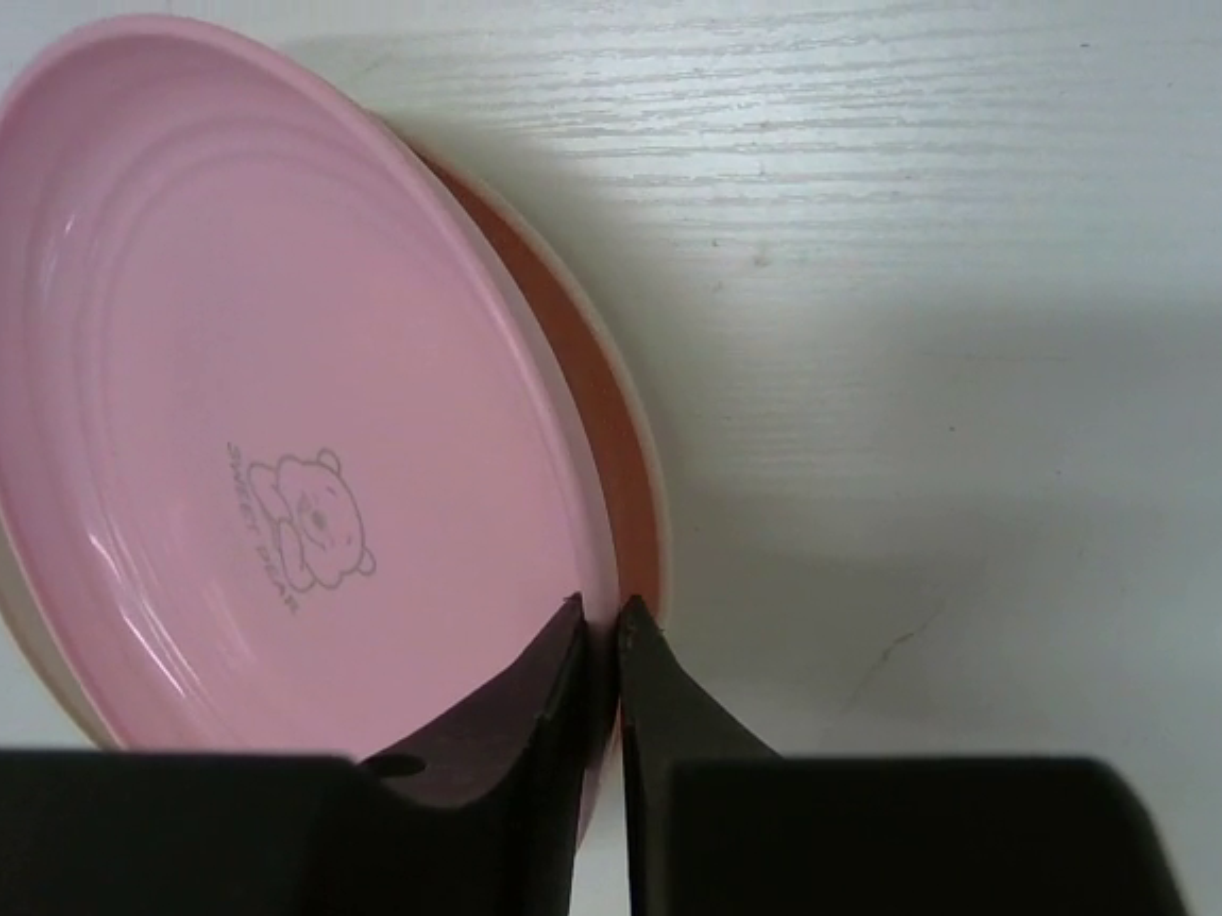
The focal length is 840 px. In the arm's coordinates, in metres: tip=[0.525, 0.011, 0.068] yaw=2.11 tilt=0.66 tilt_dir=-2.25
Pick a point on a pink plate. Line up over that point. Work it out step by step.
Pink plate: pixel (285, 447)
Going straight down, the gripper lands at: (656, 557)
Gap right in the image ~ -0.093 m
Gap up in the image ~ 0.018 m
Image right, in the arm's axes = (cos(yaw), sin(yaw)) = (cos(2.11), sin(2.11)) = (-0.513, 0.858)
Image up, in the arm's axes = (-sin(yaw), cos(yaw)) = (-0.858, -0.513)
Move = gap right * image right + gap up * image up = -0.093 * (-0.513, 0.858) + 0.018 * (-0.858, -0.513) = (0.032, -0.089) m
New position = tip + move = (0.525, 0.011) + (0.032, -0.089) = (0.557, -0.078) m
Length of the move = sqrt(0.032**2 + (-0.089)**2) = 0.095 m
Lined up before the move (within 0.02 m)? 0.095 >= 0.02, so no
